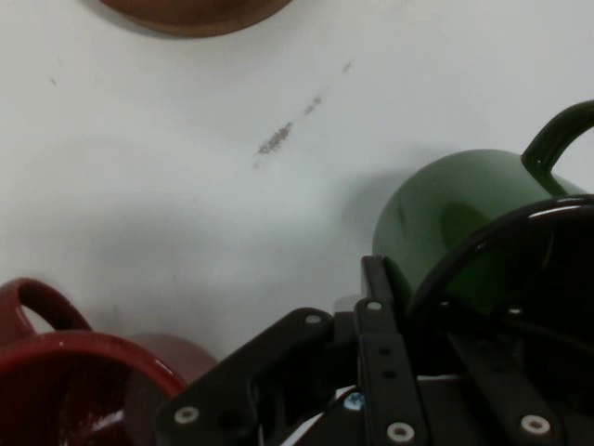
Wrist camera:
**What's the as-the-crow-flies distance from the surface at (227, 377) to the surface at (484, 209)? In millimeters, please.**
82 mm

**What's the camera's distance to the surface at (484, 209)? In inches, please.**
6.0 in

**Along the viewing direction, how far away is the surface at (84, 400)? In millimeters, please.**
267 mm

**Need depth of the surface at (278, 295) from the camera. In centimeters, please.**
27.3 cm

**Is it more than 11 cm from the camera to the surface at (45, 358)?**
yes

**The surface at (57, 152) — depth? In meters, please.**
0.279 m

